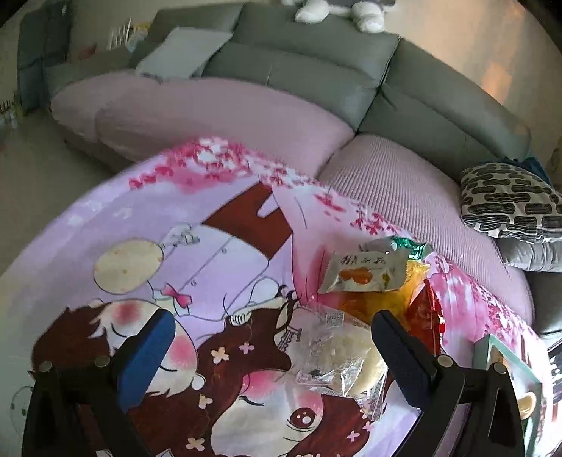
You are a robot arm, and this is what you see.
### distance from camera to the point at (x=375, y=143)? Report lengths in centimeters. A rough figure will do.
68 centimeters

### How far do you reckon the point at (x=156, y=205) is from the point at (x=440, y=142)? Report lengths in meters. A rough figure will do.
0.94 meters

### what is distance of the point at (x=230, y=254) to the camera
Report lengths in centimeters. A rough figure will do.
21 centimeters

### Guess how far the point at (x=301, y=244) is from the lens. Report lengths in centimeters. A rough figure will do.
25 centimeters

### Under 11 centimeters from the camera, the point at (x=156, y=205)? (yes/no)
no

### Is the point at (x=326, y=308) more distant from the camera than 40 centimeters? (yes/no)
no

